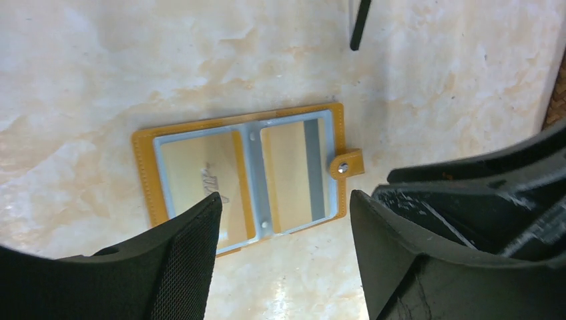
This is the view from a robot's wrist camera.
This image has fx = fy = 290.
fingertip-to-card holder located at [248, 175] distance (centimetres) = 7.0
